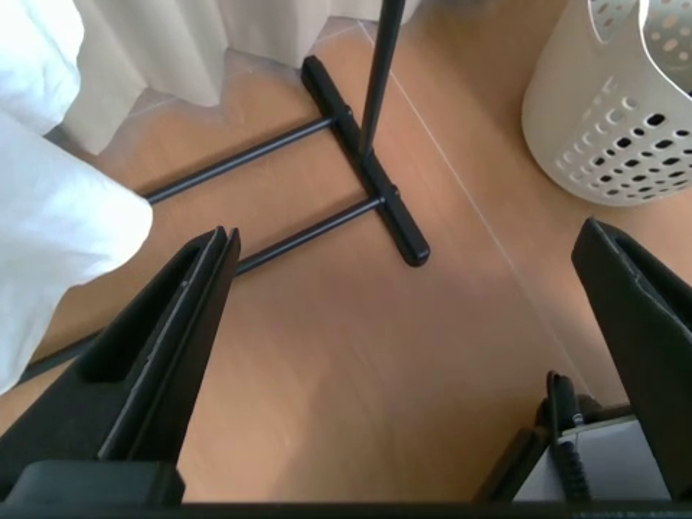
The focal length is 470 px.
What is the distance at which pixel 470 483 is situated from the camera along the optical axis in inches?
26.42

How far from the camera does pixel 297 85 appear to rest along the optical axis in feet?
2.72

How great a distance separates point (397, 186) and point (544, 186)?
0.27 metres

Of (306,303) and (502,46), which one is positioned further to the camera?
(502,46)

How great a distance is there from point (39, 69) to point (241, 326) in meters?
0.42

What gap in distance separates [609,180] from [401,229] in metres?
0.32

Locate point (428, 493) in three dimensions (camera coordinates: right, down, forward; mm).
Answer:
(120, 337, 668)

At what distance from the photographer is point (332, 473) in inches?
26.51

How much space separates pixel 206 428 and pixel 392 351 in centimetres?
29.3

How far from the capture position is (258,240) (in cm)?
75.6

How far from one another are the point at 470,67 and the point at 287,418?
2.256 feet

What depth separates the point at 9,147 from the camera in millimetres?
267

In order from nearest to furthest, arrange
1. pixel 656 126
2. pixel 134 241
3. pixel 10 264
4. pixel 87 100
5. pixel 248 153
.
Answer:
pixel 10 264, pixel 134 241, pixel 656 126, pixel 87 100, pixel 248 153

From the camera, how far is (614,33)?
0.50 meters

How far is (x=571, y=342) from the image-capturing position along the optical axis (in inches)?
28.86

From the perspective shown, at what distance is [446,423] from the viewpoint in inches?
27.33

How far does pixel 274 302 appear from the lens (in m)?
0.73

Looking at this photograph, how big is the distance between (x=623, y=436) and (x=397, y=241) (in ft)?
1.35

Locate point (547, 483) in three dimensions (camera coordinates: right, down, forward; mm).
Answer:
(206, 229, 467)

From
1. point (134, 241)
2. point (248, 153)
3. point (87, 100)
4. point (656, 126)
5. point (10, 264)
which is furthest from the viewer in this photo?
point (248, 153)

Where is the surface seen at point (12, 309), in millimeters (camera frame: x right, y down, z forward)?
(-254, 38, 370)

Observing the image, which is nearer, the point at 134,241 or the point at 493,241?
the point at 134,241

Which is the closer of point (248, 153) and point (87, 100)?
point (87, 100)
